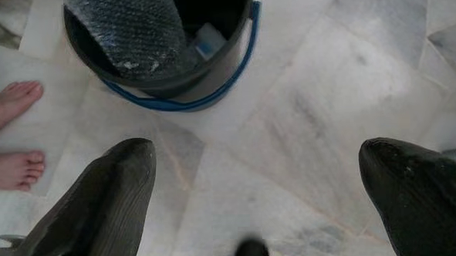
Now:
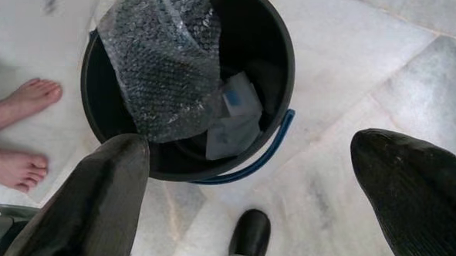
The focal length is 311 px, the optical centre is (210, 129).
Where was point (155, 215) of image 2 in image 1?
[161, 173]
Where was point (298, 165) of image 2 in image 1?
[280, 90]
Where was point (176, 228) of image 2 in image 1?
[184, 179]
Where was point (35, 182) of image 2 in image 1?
[36, 178]
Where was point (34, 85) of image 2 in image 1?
[13, 88]
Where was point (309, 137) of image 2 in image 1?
[282, 64]
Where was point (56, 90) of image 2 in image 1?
[37, 87]
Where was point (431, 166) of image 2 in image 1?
on the gripper
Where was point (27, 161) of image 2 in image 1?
[23, 158]
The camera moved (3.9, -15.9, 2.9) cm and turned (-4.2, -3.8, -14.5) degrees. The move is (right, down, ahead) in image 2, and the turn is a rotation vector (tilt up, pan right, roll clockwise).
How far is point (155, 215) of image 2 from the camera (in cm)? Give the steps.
Match in image 1: (161, 173)
Lens distortion: small
Corrected for the turn = (161, 173) rotated by (4.2, 3.8, 14.5) degrees = (176, 139)
Parallax in y = 139 − 215 = -76 px
Pixels from centre = 139 − 129 = 10 px
Depth = (focal length × move down − pixels from centre × move ahead) / parallax = (311 × (-15.9) − 10 × 2.9) / (-76) = (-4944.9 − 29) / (-76) = -4973.9 / (-76) = 65.4 cm
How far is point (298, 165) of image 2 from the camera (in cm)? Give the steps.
Match in image 1: (280, 90)
Lens distortion: small
Corrected for the turn = (280, 90) rotated by (4.2, 3.8, 14.5) degrees = (313, 88)
Parallax in y = 88 − 165 = -77 px
Pixels from centre = 88 − 129 = -41 px
Depth = (focal length × move down − pixels from centre × move ahead) / parallax = (311 × (-15.9) − (-41) × 2.9) / (-77) = (-4944.9 − (-118.9)) / (-77) = -4826 / (-77) = 62.7 cm
